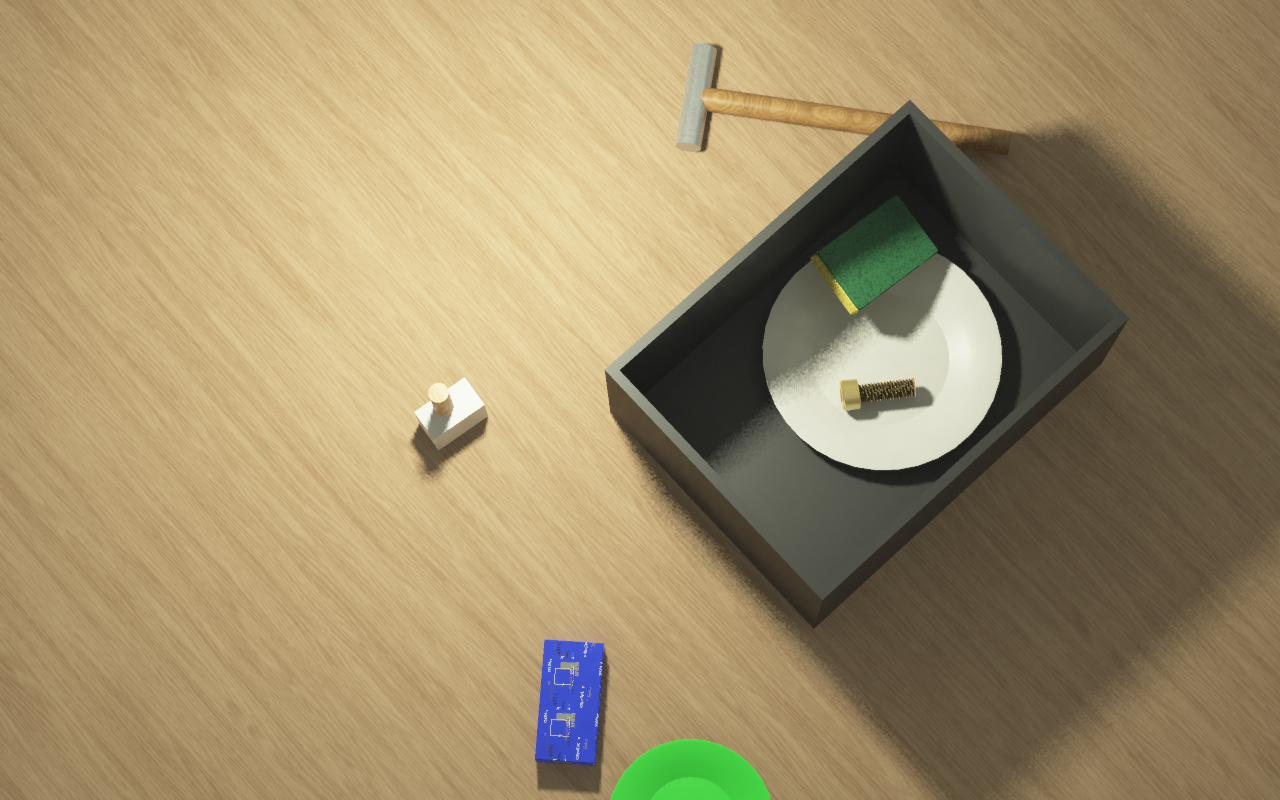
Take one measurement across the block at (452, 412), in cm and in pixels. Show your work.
Actual size ≈ 6.4 cm
Endpoints: (425, 431), (477, 395)
Apparent size = √((477 − 425)² + (431 − 395)²) = 63 px
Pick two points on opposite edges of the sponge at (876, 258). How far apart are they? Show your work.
Actual size ≈ 7.1 cm
Endpoints: (853, 226), (895, 283)
Apparent size = √((895 − 853)² + (283 − 226)²) = 71 px
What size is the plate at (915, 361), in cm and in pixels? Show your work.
Actual size ≈ 23.8 cm
Endpoints: (764, 371), (1001, 356)
Apparent size = √((1001 − 764)² + (371 − 356)²) = 237 px
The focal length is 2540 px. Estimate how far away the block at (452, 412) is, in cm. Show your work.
Depth = focal length × actual size ÷ apparent size = 2540 × 6.4 ÷ 63 = 258.0 cm
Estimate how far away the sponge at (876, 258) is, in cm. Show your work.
Depth = focal length × actual size ÷ apparent size = 2540 × 7.1 ÷ 71 = 254.0 cm
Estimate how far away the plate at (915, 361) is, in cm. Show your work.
Depth = focal length × actual size ÷ apparent size = 2540 × 23.8 ÷ 237 = 255.1 cm
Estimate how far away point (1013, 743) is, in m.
2.483
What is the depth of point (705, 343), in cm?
258.5
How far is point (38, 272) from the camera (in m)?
2.621
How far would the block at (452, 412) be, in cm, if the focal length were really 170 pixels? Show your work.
Depth = focal length × actual size ÷ apparent size = 170 × 6.4 ÷ 63 = 17.3 cm
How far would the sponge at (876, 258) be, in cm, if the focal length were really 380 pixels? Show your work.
Depth = focal length × actual size ÷ apparent size = 380 × 7.1 ÷ 71 = 38.0 cm
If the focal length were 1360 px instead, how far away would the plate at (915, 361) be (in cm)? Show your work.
Depth = focal length × actual size ÷ apparent size = 1360 × 23.8 ÷ 237 = 136.6 cm
